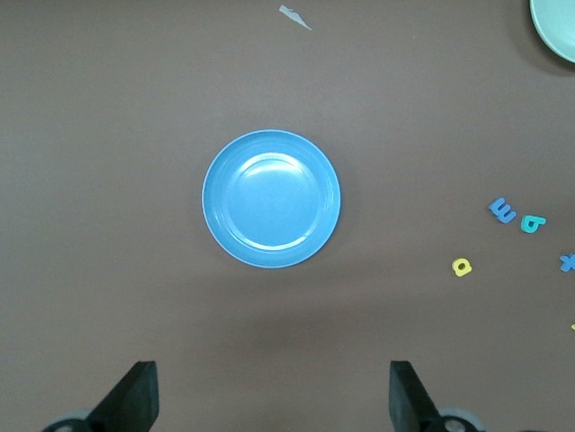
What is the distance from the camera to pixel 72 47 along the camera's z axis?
581 mm

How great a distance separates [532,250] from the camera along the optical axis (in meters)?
0.580

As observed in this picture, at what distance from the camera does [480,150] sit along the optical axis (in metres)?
0.571

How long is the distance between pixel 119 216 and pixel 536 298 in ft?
2.126

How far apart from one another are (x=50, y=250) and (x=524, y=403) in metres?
0.775

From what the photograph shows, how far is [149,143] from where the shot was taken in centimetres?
58.9

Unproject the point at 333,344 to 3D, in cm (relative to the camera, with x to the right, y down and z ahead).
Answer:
(7.2, 19.8, 60.3)

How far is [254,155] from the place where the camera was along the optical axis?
0.576m

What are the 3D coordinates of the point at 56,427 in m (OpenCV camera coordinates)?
(-0.061, 0.056, 0.105)

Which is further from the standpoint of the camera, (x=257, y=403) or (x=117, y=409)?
(x=257, y=403)

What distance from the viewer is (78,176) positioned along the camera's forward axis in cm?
59.7

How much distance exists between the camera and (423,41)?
1.840 ft

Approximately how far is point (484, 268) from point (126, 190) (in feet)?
1.811

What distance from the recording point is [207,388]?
617 millimetres

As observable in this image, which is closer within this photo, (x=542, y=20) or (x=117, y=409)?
(x=117, y=409)

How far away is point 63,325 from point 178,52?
1.485 feet

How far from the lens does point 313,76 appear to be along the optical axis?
0.571 metres

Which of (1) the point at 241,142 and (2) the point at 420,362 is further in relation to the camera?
(2) the point at 420,362

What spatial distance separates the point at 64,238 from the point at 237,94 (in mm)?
341

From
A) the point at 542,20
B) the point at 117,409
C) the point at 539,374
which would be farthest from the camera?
the point at 539,374

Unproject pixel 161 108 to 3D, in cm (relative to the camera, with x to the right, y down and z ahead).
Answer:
(-18.5, -15.8, 58.4)

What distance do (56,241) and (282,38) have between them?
17.96 inches

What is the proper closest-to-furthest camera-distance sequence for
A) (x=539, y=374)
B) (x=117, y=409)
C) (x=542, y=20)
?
(x=117, y=409), (x=542, y=20), (x=539, y=374)
